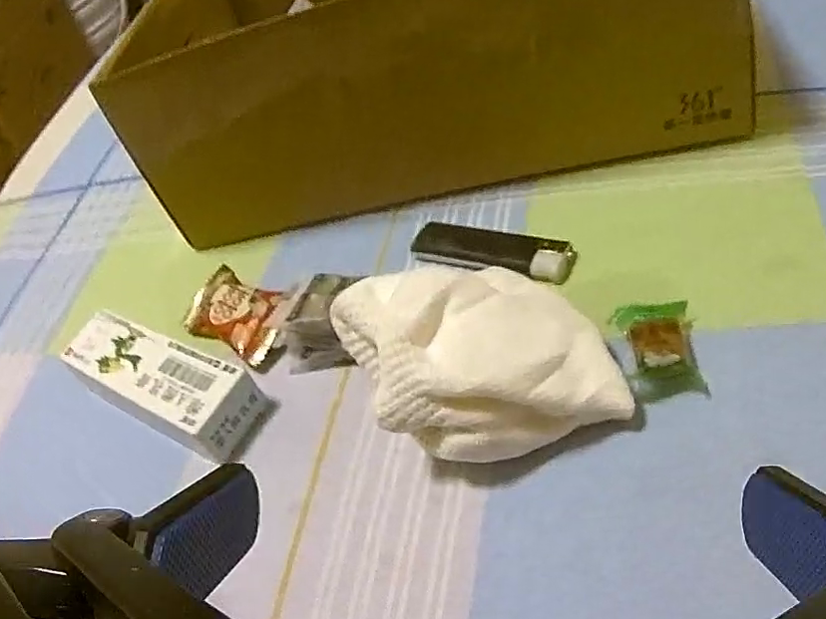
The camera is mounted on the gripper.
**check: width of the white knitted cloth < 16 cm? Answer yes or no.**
yes

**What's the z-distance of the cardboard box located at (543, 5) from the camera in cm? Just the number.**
32.4

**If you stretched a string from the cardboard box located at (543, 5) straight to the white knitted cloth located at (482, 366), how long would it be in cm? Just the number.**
17.0

